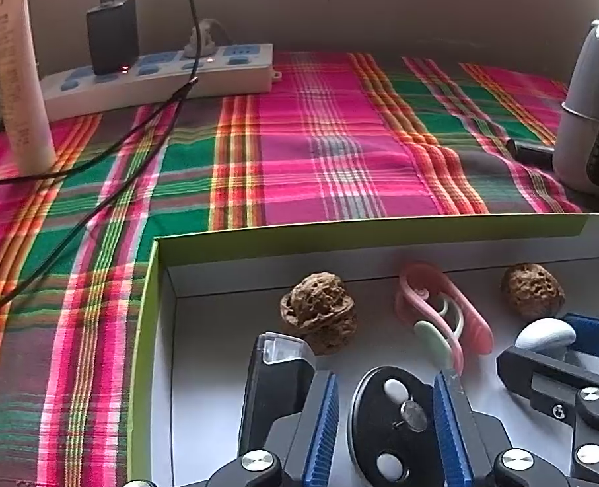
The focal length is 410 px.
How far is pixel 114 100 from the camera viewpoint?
321mm

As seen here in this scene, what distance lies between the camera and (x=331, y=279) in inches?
5.65

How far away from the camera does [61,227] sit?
21.1 centimetres

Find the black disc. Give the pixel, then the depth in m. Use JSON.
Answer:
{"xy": [395, 441], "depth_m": 0.106}

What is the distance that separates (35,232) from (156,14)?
332 millimetres

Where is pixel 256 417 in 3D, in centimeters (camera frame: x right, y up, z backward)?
(-1.4, -4.9, -10.9)

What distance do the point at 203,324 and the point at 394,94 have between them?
27.5 cm

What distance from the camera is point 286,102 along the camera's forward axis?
0.32 meters

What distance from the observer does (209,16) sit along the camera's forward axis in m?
0.43

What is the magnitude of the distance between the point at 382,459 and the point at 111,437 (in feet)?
0.32

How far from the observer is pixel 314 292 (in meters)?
0.14

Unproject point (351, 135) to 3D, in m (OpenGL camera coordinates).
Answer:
(0.035, 0.077, -0.281)

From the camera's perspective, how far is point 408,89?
357mm

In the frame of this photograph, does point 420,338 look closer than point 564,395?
No

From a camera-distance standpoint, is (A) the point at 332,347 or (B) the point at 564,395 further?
(A) the point at 332,347

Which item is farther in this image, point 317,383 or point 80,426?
point 80,426

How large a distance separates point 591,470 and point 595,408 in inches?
0.96

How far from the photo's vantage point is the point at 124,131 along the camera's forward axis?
29.4 centimetres
